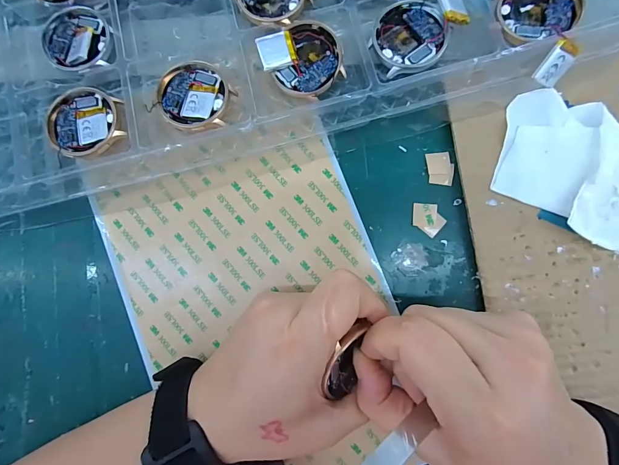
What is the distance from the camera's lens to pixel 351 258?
0.236 meters

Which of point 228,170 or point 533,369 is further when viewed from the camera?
point 228,170

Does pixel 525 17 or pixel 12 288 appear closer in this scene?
pixel 525 17

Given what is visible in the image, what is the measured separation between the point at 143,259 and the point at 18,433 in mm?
145

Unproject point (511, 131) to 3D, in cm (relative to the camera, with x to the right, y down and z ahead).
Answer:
(12.6, -6.3, 22.5)

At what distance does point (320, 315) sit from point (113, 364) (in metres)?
0.165

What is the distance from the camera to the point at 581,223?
0.709 feet

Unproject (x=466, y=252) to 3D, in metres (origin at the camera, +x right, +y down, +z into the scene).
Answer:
(0.103, 0.013, 0.236)

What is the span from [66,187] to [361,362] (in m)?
0.219

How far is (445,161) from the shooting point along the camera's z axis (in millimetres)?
239

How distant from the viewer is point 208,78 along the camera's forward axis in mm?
217

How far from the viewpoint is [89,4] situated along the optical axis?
0.228 meters

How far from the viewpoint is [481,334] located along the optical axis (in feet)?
0.505

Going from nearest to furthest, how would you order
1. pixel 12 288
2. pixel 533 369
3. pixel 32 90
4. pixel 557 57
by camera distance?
pixel 533 369
pixel 557 57
pixel 32 90
pixel 12 288

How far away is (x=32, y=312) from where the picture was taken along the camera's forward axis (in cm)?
24.0

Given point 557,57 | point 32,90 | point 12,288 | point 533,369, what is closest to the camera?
point 533,369

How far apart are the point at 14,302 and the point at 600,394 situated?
1.250ft

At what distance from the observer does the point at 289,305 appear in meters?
0.171

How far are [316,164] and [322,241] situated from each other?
5.3 centimetres

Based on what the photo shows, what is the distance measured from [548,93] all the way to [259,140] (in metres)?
0.184

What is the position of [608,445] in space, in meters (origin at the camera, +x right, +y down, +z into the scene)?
(0.137, 0.097, 0.169)

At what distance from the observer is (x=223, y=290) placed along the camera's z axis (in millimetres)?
237
